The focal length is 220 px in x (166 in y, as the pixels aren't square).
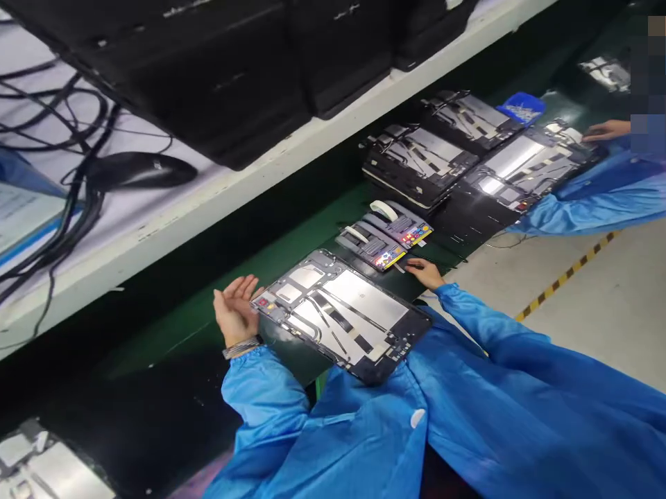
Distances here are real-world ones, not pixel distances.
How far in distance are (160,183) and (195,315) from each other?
67.1 cm

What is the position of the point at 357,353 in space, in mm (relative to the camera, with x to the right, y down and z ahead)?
(37, 203, 317)

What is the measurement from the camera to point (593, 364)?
217mm

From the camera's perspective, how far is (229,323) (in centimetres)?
45.4

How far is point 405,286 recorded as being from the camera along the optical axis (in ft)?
2.228

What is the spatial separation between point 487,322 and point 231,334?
0.490m

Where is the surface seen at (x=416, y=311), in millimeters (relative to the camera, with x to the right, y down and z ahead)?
(130, 130, 319)

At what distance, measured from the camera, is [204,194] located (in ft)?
1.102

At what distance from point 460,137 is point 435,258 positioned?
0.432 meters

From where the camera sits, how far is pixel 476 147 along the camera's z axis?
445mm

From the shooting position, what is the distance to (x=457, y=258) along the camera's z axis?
649 millimetres

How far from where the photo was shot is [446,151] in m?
0.459

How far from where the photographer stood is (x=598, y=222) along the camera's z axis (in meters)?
0.485

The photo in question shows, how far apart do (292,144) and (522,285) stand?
1651 millimetres

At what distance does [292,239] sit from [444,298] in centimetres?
50.4

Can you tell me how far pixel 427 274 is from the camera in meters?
0.513

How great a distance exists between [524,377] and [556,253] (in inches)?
64.05

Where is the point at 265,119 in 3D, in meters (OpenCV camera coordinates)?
(-0.073, -0.196, 0.272)
